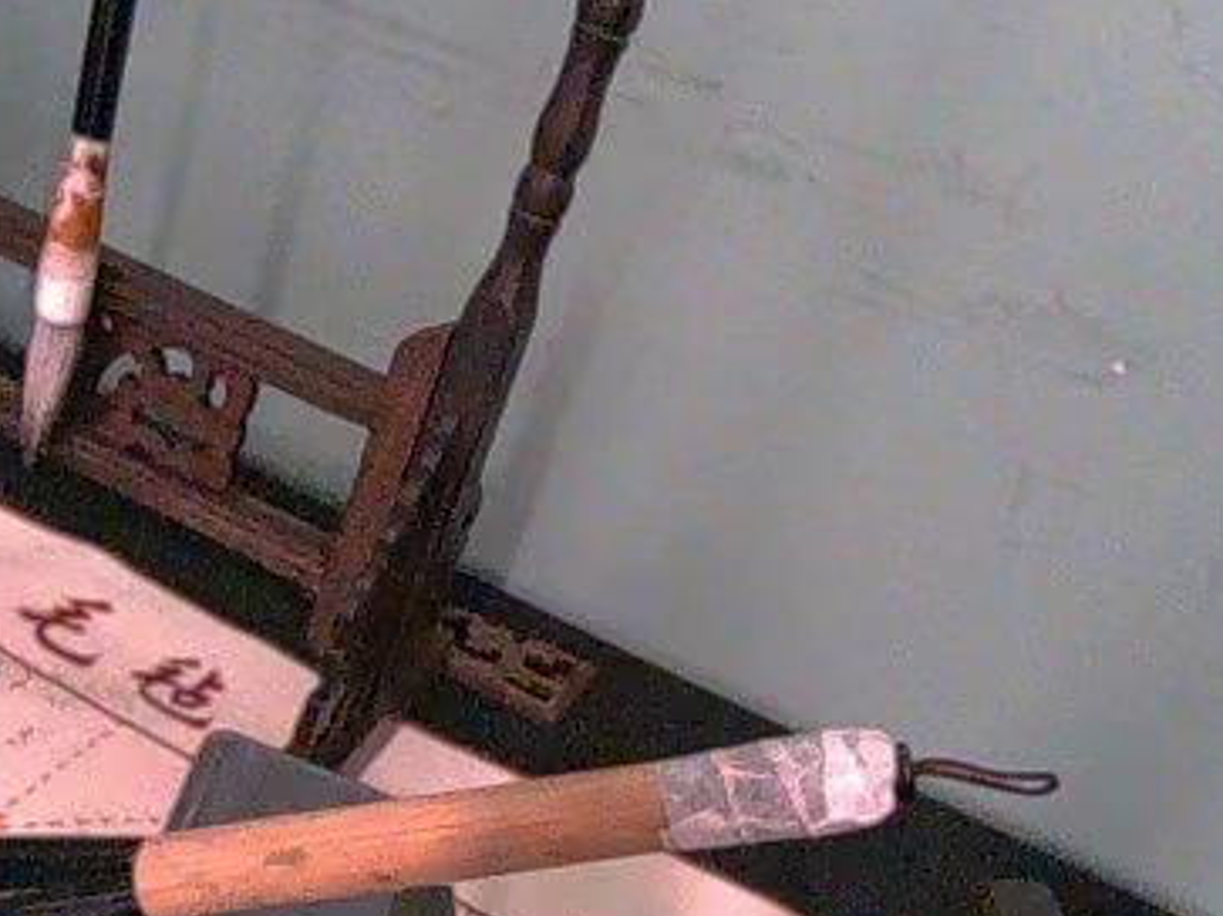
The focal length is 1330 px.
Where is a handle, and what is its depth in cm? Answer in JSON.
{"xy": [786, 789], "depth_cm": 18.4}
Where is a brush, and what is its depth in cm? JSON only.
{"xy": [69, 271], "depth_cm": 30.1}
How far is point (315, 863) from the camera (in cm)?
19.3
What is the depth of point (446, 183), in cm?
41.7
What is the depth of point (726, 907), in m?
0.351
